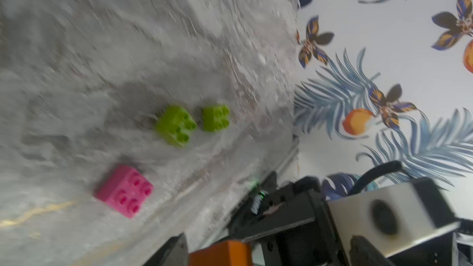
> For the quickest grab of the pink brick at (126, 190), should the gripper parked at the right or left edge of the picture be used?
left
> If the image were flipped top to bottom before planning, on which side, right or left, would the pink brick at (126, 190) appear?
left
